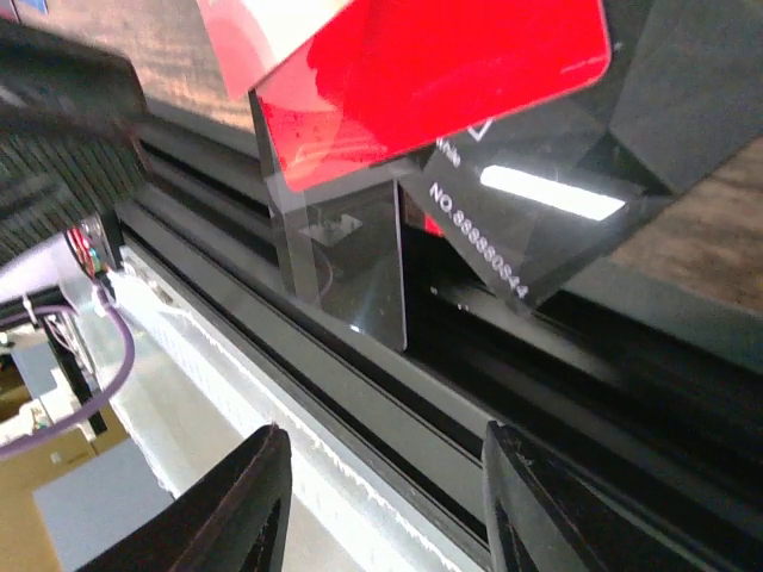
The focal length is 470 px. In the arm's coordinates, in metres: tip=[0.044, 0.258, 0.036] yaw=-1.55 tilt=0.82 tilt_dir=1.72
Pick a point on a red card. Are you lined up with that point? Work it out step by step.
Red card: pixel (398, 74)
Spot straight below the gripper: (463, 395)
Gap right in the picture ≈ -0.020 m
Gap up in the picture ≈ 0.068 m
Picture right, in the arm's axes = (cos(yaw), sin(yaw)) = (cos(-1.55), sin(-1.55)) = (0.021, -1.000)
Picture up, in the arm's axes = (-sin(yaw), cos(yaw)) = (1.000, 0.021)
Move = gap right * picture right + gap up * picture up = -0.020 * (0.021, -1.000) + 0.068 * (1.000, 0.021) = (0.068, 0.021) m
New position = tip + move = (0.044, 0.258) + (0.068, 0.021) = (0.112, 0.279) m
Length of the move = sqrt(0.068^2 + 0.021^2) = 0.071 m
Lined up (within 0.02 m)? 0.071 >= 0.02, so no
